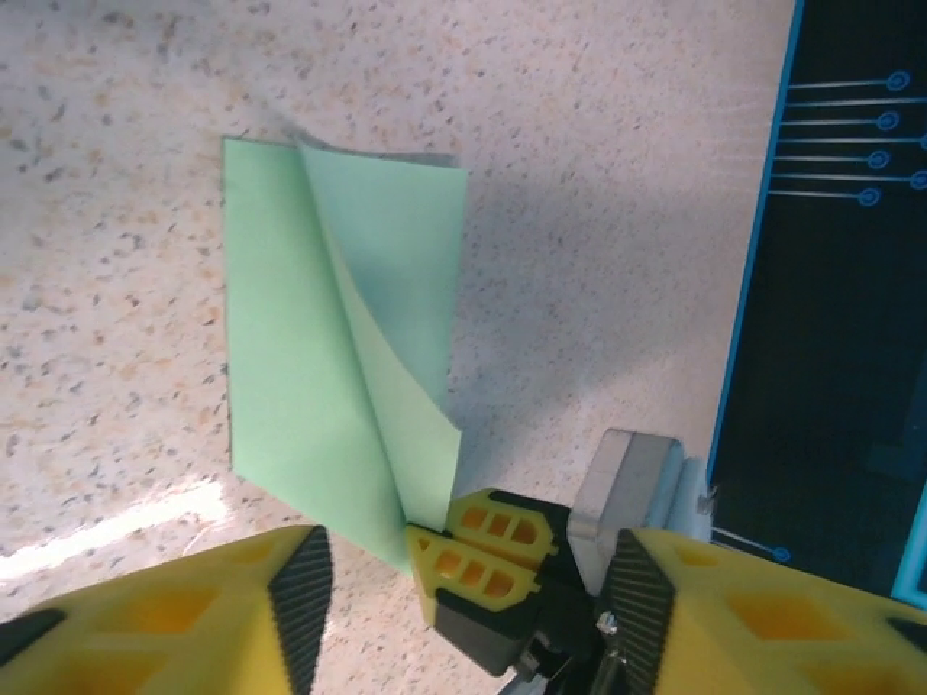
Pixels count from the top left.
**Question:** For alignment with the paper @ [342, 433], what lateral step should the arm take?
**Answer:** 49 millimeters left

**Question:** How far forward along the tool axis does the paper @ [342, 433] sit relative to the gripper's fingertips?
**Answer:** 105 millimeters

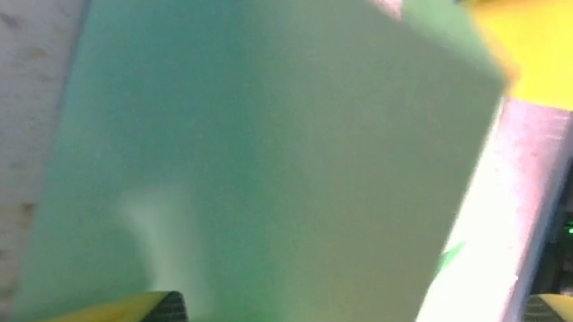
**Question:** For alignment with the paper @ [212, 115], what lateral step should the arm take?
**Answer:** 31 millimeters left

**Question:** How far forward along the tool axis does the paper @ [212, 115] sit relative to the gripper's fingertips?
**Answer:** 29 millimeters

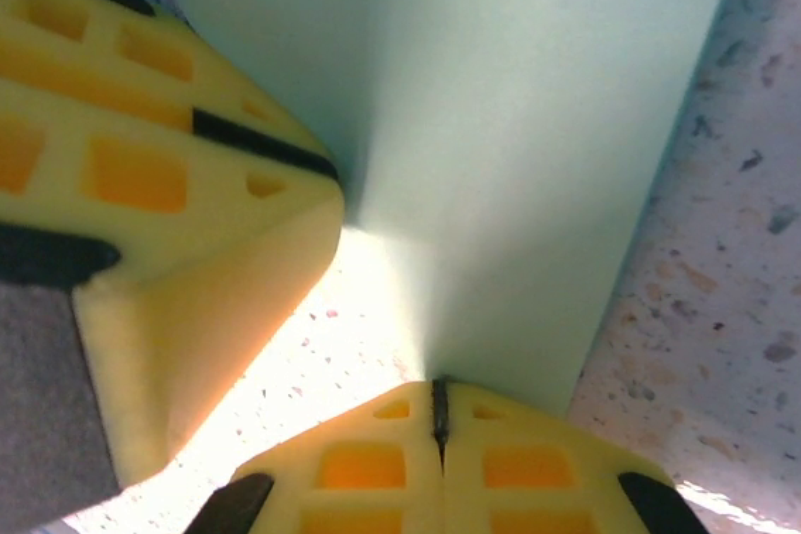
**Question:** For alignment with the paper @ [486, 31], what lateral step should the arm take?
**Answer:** 4 millimeters right

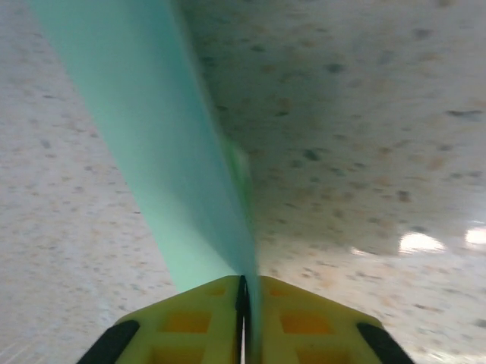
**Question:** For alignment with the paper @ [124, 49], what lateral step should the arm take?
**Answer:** 47 millimeters left

